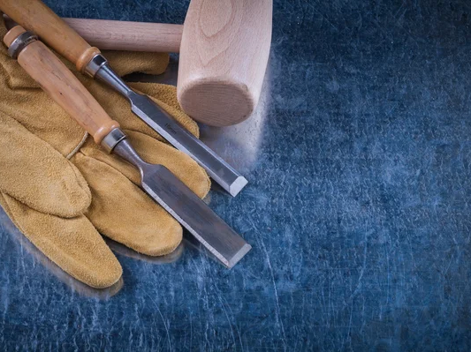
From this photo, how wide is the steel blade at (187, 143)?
1.5 centimeters
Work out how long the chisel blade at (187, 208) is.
13.1 centimeters
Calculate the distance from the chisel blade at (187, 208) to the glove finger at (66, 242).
9.7 centimeters
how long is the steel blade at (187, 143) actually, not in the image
12.0 centimeters
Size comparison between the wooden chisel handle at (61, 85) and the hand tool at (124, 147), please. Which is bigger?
The hand tool
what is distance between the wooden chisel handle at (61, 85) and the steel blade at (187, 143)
11.2 centimeters
